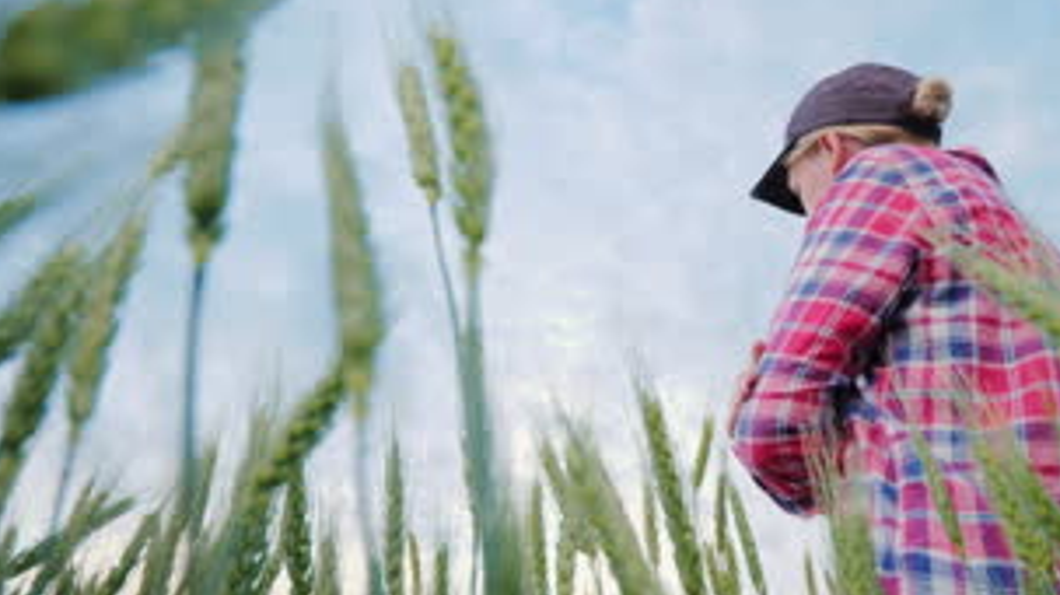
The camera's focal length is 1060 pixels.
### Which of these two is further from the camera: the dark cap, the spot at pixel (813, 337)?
The dark cap

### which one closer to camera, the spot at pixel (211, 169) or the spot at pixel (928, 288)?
The spot at pixel (211, 169)

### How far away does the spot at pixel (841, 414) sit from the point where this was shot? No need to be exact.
About 0.93 m

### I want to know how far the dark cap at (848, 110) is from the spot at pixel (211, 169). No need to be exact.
About 0.85 m

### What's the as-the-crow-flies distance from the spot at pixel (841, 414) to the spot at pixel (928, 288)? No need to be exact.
About 0.14 m

